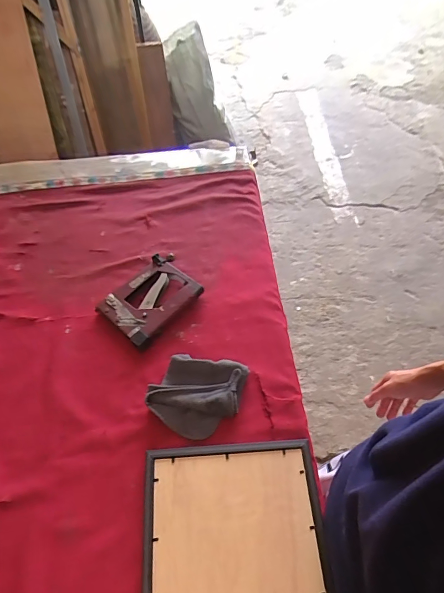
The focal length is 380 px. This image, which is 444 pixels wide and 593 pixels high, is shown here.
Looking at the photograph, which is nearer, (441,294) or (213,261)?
(213,261)

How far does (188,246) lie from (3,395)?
446 millimetres

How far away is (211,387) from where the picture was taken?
580 mm

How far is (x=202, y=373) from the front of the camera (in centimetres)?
59.6

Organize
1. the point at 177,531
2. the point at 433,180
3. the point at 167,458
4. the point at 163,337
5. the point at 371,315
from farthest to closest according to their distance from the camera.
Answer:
the point at 433,180 → the point at 371,315 → the point at 163,337 → the point at 167,458 → the point at 177,531

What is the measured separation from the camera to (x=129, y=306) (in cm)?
69.1

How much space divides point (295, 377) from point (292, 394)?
3.6 cm

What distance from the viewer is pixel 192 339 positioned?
66.8cm

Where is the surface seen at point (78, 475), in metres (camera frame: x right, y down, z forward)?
(-0.213, 0.264, 0.515)

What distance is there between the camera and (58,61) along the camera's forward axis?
164.5 cm

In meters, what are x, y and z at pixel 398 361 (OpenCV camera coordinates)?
(0.732, 0.281, 1.535)

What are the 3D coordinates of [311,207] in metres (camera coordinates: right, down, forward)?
(0.483, -0.446, 2.177)

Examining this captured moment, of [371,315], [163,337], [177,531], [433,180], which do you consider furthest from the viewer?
[433,180]

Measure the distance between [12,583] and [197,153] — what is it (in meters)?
0.94

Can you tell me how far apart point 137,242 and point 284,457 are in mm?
536

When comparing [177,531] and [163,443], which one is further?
[163,443]

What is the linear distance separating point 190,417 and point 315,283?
139.8 cm

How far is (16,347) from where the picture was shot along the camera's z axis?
0.66 meters

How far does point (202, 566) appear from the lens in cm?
42.8

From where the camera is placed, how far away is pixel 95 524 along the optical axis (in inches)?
18.41

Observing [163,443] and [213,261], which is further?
[213,261]

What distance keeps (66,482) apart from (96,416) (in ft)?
0.35

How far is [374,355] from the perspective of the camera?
156.1 cm
